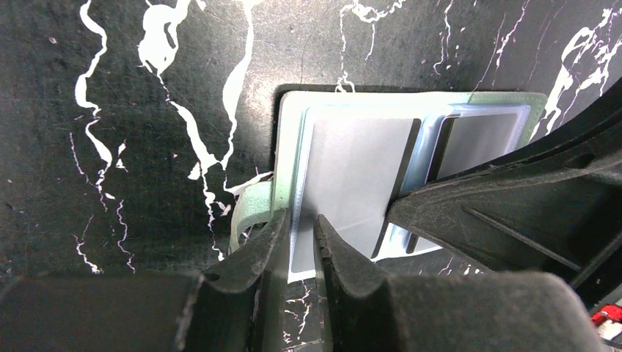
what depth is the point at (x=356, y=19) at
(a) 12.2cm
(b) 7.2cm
(a)
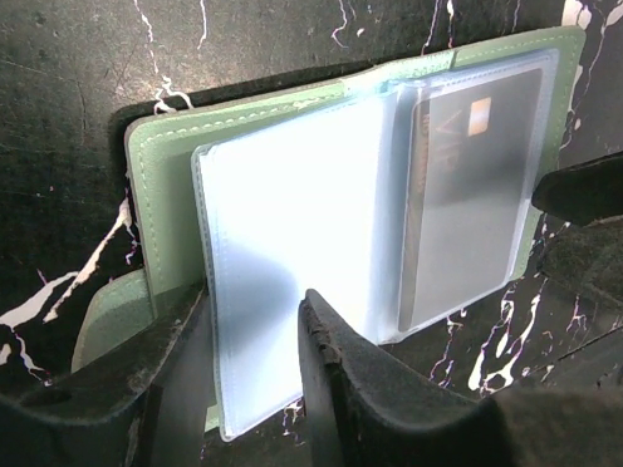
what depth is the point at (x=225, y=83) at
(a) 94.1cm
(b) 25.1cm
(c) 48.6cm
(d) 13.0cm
(d)
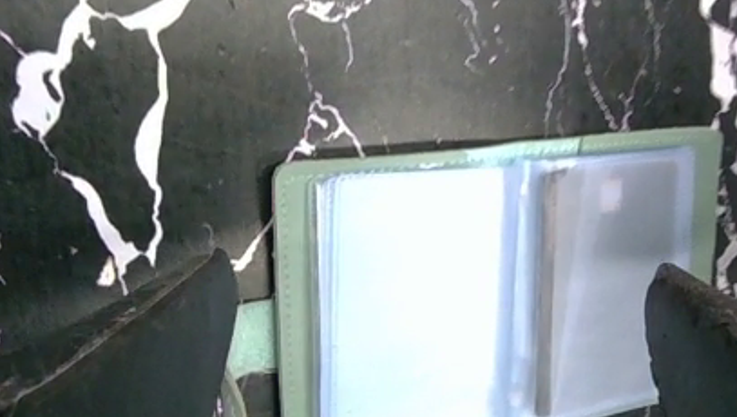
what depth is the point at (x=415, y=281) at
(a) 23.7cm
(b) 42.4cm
(a)
